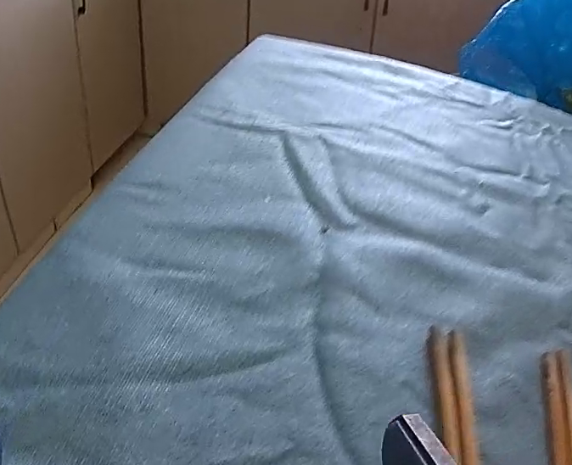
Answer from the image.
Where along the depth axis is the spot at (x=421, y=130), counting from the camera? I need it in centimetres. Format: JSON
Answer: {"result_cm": 43.6}
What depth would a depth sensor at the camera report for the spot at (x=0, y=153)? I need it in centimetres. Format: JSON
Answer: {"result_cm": 102.9}
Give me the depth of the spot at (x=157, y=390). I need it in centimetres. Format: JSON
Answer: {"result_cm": 20.8}
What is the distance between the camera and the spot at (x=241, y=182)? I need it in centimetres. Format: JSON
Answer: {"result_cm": 33.7}
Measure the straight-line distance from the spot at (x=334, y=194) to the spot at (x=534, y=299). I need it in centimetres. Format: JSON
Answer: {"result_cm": 14.3}
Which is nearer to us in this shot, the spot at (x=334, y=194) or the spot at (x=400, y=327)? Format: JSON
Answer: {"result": "spot at (x=400, y=327)"}
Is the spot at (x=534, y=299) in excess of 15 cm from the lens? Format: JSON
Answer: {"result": true}
